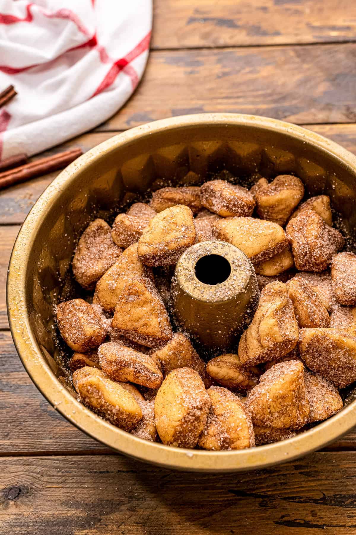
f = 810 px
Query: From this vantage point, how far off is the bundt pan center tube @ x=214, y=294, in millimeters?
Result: 515 millimetres
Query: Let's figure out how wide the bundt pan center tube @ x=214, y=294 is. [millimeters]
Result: 57 millimetres
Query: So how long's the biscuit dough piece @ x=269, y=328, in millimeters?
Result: 56 millimetres
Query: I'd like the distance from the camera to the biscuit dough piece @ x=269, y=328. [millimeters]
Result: 511 millimetres
